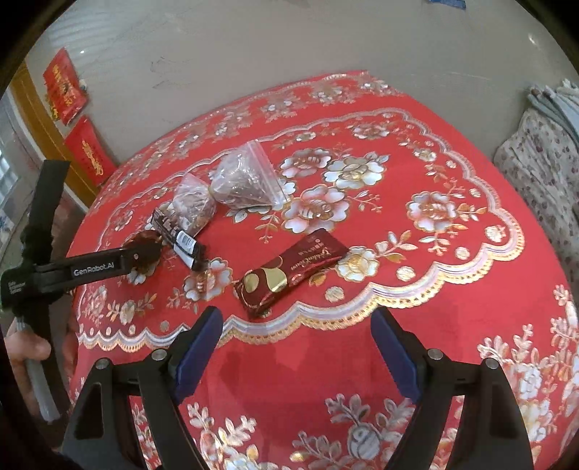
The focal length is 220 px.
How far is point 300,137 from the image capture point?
274 millimetres

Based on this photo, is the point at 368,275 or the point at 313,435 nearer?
the point at 313,435

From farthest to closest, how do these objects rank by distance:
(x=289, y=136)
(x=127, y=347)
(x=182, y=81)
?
(x=182, y=81) → (x=289, y=136) → (x=127, y=347)

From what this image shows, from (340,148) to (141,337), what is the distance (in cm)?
29.3

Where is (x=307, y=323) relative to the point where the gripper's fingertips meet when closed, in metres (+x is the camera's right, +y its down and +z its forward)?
(0.007, 0.012, 0.012)

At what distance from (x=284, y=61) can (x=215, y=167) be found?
15.68 inches

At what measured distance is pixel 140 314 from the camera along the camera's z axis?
0.179 metres

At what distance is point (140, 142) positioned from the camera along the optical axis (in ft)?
1.715

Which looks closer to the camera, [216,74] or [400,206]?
[400,206]

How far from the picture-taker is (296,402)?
113 millimetres

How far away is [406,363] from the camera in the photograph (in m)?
0.068

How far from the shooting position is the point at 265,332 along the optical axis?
144 mm

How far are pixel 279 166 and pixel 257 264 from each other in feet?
0.421

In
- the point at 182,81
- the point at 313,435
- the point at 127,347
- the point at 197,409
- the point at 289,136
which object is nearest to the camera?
the point at 313,435

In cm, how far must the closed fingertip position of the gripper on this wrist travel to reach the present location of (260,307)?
3.1

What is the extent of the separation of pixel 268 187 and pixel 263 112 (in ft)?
0.874

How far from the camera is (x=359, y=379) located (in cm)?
11.3

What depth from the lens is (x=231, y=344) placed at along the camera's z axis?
5.69 inches

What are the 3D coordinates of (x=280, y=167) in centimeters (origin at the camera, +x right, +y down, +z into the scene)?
(-1.6, -9.4, 24.3)

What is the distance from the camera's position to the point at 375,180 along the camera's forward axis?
0.195m

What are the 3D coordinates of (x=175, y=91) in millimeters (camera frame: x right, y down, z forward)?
(-330, -433, 431)

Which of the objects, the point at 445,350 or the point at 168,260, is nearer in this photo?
the point at 445,350

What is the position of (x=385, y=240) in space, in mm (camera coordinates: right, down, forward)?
(68, -6, 159)

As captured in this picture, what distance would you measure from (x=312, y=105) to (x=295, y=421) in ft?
1.403

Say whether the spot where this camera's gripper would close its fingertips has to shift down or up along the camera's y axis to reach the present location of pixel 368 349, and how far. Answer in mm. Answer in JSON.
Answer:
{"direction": "down", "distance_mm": 25}

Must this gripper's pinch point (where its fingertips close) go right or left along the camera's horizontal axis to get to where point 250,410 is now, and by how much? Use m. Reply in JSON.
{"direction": "left", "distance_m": 0.030}

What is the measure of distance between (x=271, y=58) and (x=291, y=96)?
0.169 m
